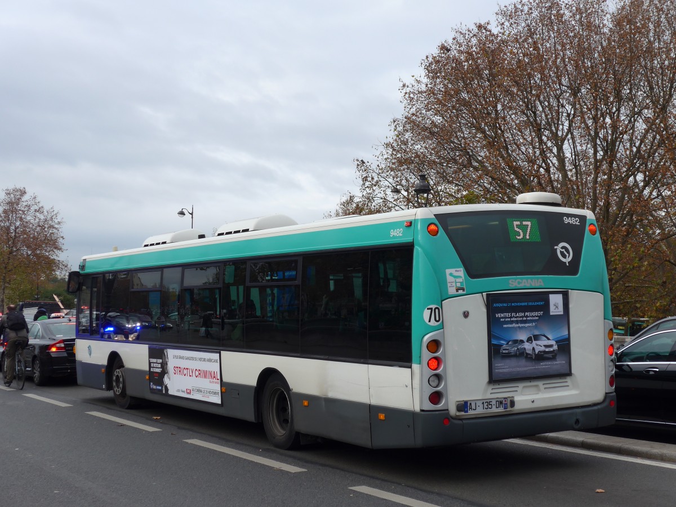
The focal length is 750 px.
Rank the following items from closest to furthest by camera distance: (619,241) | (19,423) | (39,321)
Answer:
(19,423) → (39,321) → (619,241)

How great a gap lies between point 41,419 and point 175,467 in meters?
4.72

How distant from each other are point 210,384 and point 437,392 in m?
4.43

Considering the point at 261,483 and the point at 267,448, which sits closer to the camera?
the point at 261,483

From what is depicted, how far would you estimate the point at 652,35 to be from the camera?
24.3 metres

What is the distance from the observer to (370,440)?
23.7 ft

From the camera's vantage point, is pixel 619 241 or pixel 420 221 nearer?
pixel 420 221

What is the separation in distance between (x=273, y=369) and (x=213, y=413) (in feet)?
6.90

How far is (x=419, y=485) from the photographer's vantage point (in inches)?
274

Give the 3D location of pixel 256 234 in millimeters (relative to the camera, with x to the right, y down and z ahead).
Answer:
(-1025, -238, 9492)

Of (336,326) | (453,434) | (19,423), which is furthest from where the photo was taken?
(19,423)

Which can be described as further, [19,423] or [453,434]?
[19,423]

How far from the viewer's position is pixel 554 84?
24.3 meters

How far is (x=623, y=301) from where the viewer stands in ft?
88.1

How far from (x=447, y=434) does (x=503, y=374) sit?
818 millimetres

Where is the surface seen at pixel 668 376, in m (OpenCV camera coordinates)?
(3.82, 1.42, 8.71)

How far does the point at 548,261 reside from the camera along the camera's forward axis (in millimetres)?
7469

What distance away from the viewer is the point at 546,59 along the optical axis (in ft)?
79.3

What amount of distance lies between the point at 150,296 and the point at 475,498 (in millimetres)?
7060

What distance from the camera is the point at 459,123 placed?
25.8m

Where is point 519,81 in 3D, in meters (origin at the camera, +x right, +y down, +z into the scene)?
(5.88, -5.58, 24.47)

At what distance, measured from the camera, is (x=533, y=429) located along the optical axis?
7.07 metres

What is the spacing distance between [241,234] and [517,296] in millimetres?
4036
